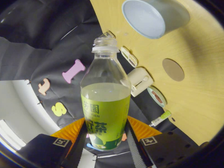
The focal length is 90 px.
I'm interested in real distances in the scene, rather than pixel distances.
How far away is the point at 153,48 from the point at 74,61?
78.9 cm

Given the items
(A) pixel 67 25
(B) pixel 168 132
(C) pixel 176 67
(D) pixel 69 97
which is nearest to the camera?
(B) pixel 168 132

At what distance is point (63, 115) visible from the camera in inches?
39.35

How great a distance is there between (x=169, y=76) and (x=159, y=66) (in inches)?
3.01

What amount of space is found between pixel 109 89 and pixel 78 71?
0.878 meters

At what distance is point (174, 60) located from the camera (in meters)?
0.250

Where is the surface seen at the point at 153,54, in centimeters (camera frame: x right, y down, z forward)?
(19.2, -15.0, 35.6)

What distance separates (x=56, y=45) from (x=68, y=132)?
44.64 inches

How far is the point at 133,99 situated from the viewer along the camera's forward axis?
32.79 inches

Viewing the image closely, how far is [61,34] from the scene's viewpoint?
0.723 meters

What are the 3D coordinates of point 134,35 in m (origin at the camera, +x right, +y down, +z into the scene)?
(0.109, -0.264, 0.356)

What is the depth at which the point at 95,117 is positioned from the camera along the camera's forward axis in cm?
9.5

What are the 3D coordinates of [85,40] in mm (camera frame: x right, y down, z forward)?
(-266, -505, 794)

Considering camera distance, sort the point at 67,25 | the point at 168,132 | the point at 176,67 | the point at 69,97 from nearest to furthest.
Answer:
the point at 168,132
the point at 176,67
the point at 67,25
the point at 69,97

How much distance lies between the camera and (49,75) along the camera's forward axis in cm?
92.5

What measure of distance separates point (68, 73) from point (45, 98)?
598 millimetres

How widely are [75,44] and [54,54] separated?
330 mm

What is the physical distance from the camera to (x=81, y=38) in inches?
31.22

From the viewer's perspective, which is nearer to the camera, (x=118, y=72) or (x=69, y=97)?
(x=118, y=72)

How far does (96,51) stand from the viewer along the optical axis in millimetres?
97

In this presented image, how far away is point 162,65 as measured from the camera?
353 millimetres

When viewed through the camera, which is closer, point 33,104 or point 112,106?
point 112,106

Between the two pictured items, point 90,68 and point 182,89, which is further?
point 182,89
